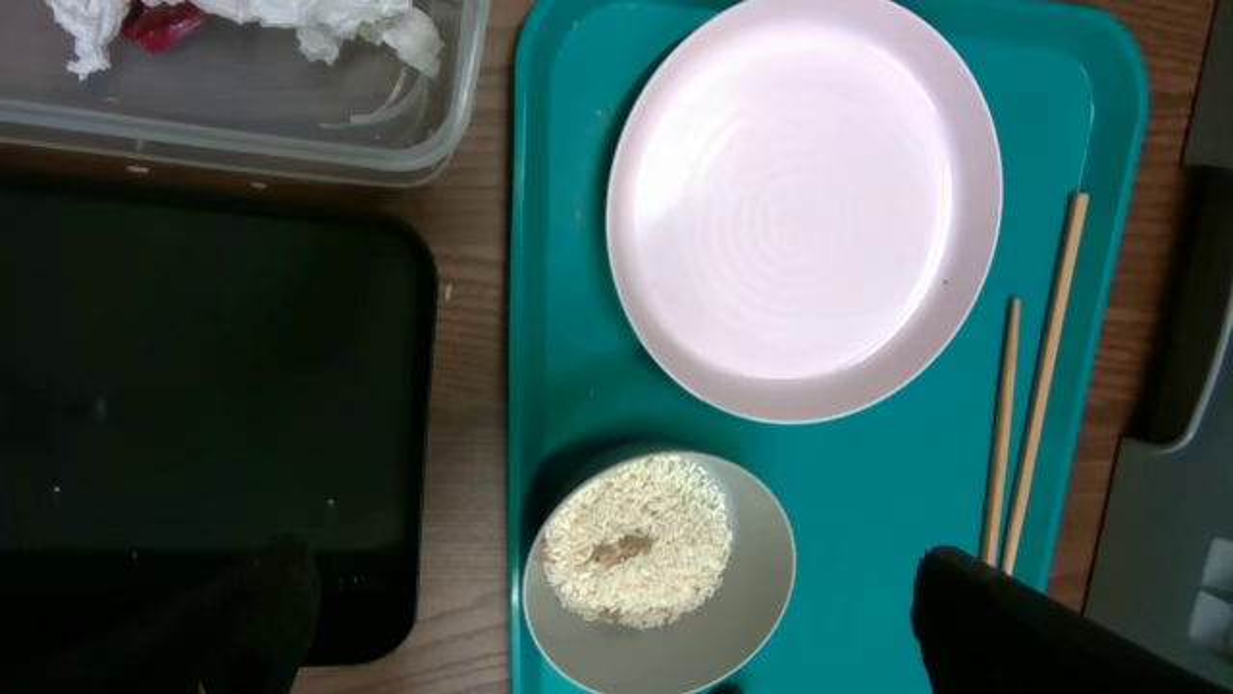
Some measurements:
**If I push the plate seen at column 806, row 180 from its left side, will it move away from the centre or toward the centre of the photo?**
Away from the centre

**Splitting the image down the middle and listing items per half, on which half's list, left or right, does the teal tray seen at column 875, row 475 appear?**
Right

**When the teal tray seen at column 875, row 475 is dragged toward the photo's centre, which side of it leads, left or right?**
Left

